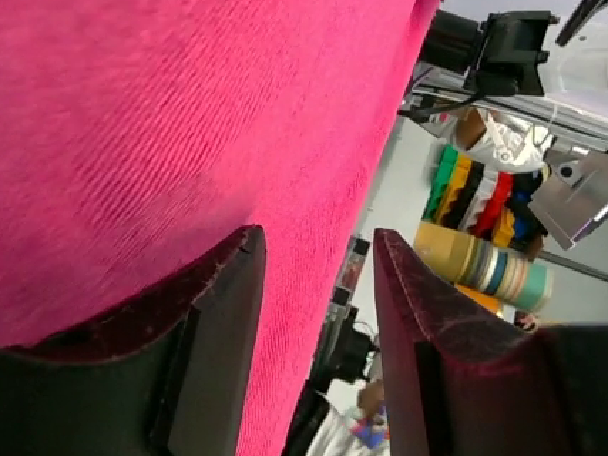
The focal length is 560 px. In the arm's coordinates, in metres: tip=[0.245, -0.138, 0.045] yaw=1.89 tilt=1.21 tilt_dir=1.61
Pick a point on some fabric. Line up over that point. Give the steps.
Fabric: at (155, 33)
Where the gripper would land: (239, 212)
Gap right in the image ≈ 0.008 m, after correcting for the viewing angle (in raw pixels, the point is left of the landing spot)
Gap up in the image ≈ 0.063 m
Image right, in the arm's axes = (cos(yaw), sin(yaw)) = (cos(1.89), sin(1.89)) = (-0.314, 0.949)
Image up, in the arm's axes = (-sin(yaw), cos(yaw)) = (-0.949, -0.314)
Move = gap right × image right + gap up × image up = 0.008 × (-0.314, 0.949) + 0.063 × (-0.949, -0.314) = (-0.062, -0.012) m
Target = tip + move = (0.245, -0.138) + (-0.062, -0.012) = (0.183, -0.150) m
Length of the move = √((-0.062)² + (-0.012)²) = 0.063 m
Lined up already (within 0.02 m)? 0.063 ≥ 0.02, so no
